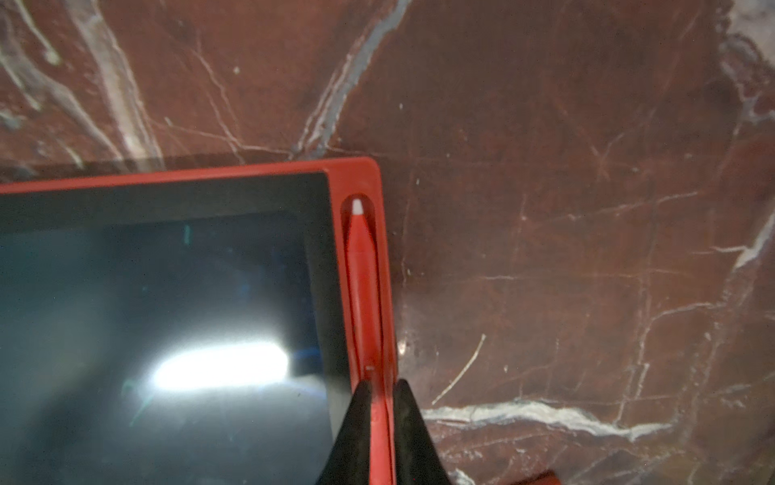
would 30 mm of forward travel leave the gripper short of the red-framed writing tablet at (361, 176)
True or false? false
For alignment with the red-framed writing tablet at (361, 176), what lateral step should the arm take (mm)? Something like 6 mm left.
how much further forward from the gripper tips to the red stylus at (363, 285)
Give it in mm. It's 9 mm.
sideways offset the red stylus at (363, 285) vs gripper
Give it in mm. Around 6 mm left.
In the wrist camera's image, what's the vertical gap between the red-framed writing tablet at (361, 176) and the gripper's pointing direction (mm)? That's 67 mm up, gripper frame.
Give the up/down error between the gripper's forward axis and the red stylus at (363, 285), measured in the wrist camera view. Give it in mm. Target offset 37 mm up.
